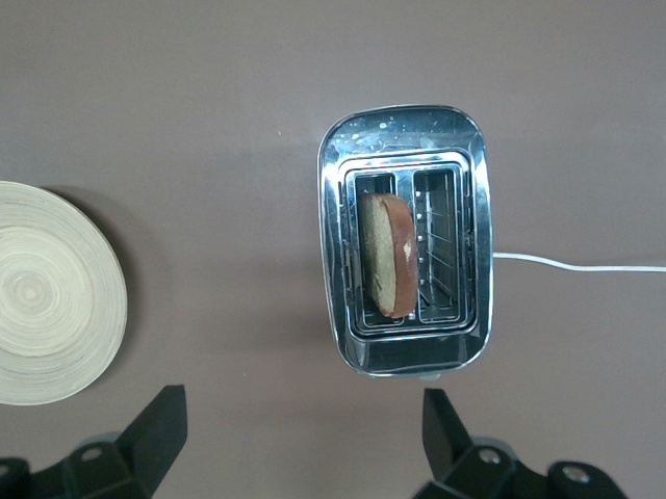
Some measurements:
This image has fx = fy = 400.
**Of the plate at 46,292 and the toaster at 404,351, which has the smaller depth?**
Looks like the toaster.

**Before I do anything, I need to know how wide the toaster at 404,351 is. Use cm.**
About 15.3 cm, judging by the image.

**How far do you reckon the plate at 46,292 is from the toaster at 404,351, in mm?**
Close to 498 mm.

